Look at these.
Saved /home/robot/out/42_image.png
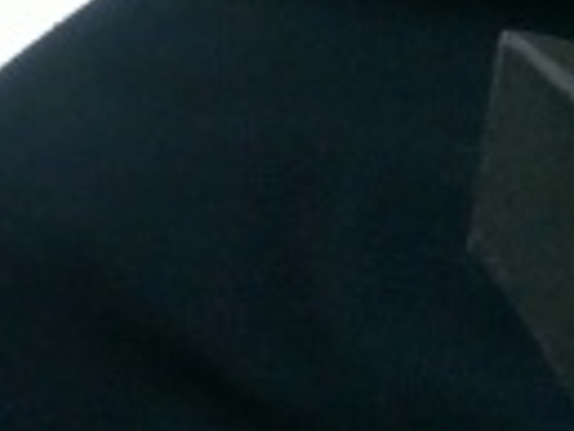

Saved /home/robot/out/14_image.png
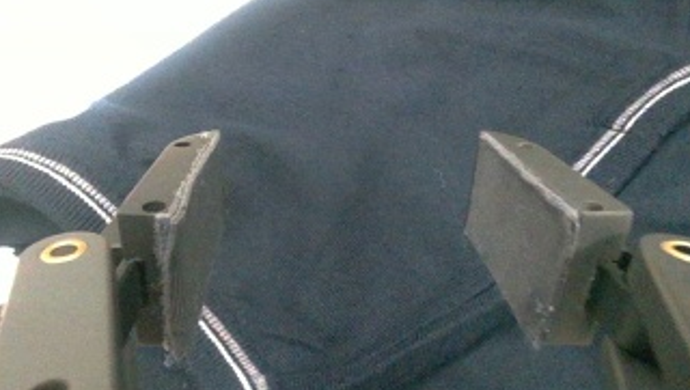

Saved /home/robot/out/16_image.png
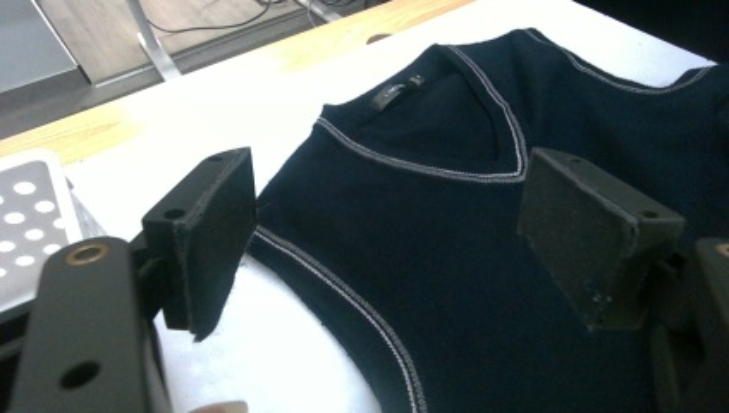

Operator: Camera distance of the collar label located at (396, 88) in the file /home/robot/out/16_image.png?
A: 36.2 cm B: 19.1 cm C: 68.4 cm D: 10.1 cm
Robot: A
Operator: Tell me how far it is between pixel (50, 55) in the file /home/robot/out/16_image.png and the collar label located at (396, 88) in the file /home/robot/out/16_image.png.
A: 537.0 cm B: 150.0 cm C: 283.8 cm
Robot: B
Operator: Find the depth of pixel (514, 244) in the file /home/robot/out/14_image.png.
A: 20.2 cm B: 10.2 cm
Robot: B
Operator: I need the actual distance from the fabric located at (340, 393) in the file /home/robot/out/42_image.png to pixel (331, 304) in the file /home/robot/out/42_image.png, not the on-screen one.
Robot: 2.2 cm
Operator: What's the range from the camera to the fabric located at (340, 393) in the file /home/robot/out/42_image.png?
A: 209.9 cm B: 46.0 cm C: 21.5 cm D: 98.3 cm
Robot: C
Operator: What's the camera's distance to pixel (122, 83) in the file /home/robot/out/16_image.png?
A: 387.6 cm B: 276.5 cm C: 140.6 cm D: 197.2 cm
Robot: C
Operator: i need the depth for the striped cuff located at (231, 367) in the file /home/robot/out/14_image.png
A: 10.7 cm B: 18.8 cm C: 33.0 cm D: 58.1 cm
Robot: B
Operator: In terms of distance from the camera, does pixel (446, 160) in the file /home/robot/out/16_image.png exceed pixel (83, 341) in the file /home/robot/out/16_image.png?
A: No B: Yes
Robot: B
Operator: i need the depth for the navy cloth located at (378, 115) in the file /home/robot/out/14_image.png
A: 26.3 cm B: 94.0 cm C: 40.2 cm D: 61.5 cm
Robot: A
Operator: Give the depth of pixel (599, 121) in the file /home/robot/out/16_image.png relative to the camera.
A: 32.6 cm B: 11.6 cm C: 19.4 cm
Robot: A
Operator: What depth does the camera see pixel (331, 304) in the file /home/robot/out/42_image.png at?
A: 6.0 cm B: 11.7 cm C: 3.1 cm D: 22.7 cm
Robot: D
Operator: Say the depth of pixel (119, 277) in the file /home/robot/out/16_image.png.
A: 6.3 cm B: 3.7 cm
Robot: A
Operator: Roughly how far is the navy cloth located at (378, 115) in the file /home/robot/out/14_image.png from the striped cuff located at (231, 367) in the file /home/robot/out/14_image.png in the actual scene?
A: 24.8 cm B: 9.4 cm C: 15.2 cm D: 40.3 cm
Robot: C
